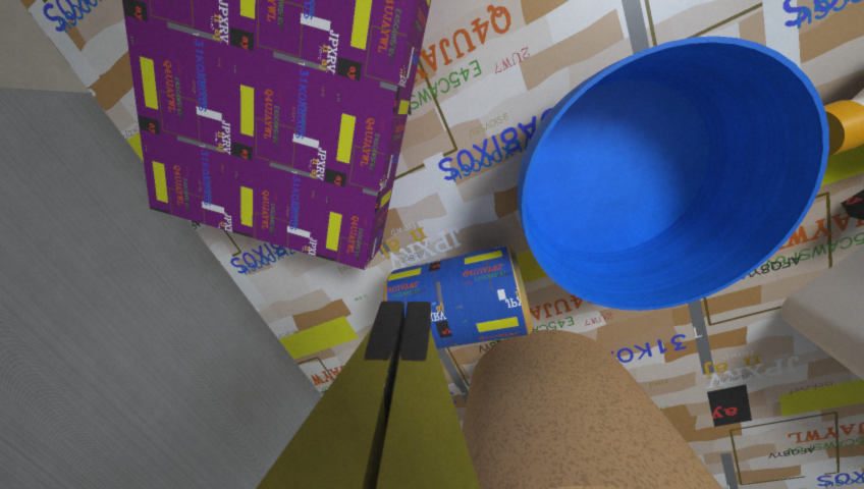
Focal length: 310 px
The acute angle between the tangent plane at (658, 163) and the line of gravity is 90°.
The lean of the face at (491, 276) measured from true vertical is 39°.
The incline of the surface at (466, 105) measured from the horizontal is 0°.
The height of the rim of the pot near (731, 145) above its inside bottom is 7cm.
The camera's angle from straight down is 24°.
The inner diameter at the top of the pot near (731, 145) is 15cm.
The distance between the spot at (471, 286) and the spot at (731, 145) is 20cm.
